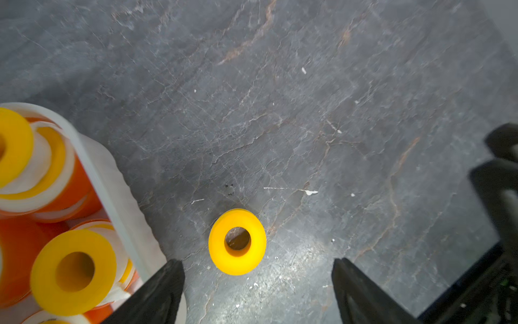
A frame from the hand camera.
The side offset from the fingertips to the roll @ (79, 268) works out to 14.4 cm left.
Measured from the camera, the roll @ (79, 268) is 14.6 cm away.
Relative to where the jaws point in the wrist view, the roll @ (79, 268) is 4.8 cm down.
